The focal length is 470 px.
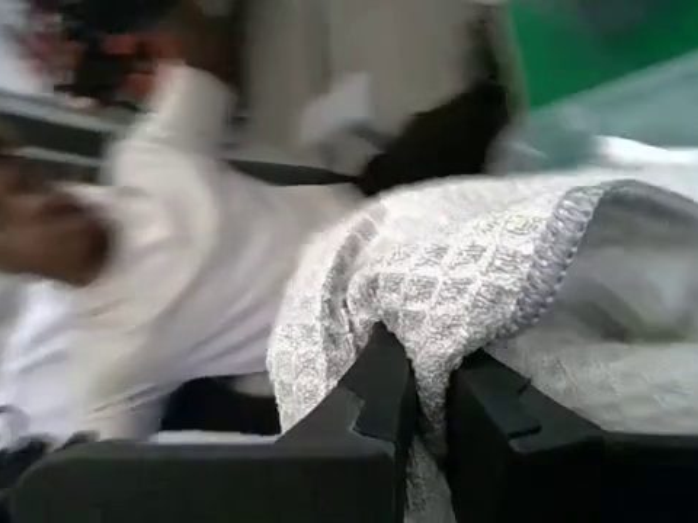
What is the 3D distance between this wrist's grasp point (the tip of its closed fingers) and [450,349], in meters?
0.025

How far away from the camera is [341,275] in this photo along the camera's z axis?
118 millimetres

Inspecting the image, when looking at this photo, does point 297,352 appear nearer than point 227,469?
No

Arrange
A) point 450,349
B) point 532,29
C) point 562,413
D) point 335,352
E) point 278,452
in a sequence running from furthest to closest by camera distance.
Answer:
point 532,29, point 335,352, point 450,349, point 562,413, point 278,452

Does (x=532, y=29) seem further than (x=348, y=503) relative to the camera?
Yes

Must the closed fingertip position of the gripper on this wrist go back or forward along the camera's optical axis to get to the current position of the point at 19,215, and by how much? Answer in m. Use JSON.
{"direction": "forward", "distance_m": 0.421}

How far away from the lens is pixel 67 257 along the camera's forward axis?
0.544 meters

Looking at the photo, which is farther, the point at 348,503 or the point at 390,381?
the point at 390,381

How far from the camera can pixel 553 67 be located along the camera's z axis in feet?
1.475

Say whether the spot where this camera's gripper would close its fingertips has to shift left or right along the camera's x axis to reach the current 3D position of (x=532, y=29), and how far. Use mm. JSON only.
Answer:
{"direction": "right", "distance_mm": 173}

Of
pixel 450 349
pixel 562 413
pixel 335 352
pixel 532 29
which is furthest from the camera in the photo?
pixel 532 29

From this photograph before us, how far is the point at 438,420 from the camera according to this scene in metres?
0.086

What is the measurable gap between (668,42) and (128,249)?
582mm

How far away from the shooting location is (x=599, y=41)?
0.409 m

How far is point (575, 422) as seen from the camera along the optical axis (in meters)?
0.062

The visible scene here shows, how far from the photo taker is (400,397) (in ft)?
0.228

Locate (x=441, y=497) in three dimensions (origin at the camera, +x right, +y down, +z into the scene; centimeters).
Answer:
(1.7, 4.2, 8.3)

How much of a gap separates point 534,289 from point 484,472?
0.033 metres

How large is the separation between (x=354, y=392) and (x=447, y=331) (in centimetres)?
2.3

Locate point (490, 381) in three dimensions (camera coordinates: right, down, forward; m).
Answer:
(0.023, 0.019, 0.075)

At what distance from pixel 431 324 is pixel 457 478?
0.090ft

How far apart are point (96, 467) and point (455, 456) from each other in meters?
0.063

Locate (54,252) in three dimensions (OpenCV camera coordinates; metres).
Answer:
(-0.325, -0.010, 0.538)

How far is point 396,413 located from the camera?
0.212ft

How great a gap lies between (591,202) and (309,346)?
2.68 inches

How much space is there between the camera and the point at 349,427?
0.061 m

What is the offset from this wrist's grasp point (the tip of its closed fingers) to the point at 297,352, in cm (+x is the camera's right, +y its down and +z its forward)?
(-2.9, 0.3, 0.5)
